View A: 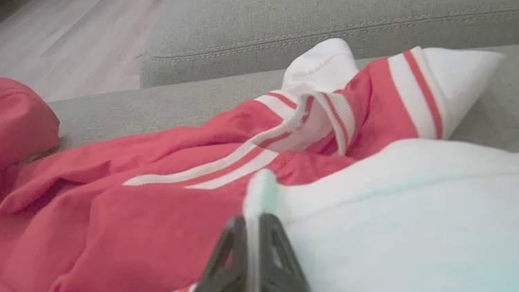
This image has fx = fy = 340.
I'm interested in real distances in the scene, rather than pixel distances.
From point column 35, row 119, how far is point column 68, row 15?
205.4 cm

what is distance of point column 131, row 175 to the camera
16.0 cm

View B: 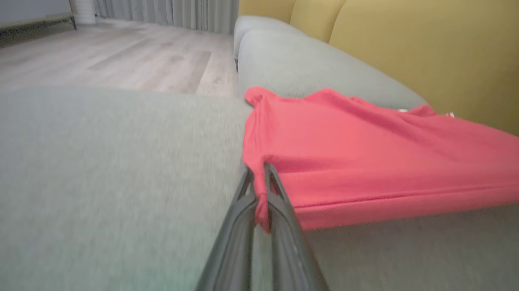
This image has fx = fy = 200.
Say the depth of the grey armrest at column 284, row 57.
66.0 cm

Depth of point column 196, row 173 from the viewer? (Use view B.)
16.0 cm

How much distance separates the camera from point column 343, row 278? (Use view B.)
11.3 cm

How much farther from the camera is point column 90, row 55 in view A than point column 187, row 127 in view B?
120.1 cm

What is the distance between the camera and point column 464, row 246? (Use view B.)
13.9 cm

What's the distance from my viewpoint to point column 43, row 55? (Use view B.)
125.6 cm

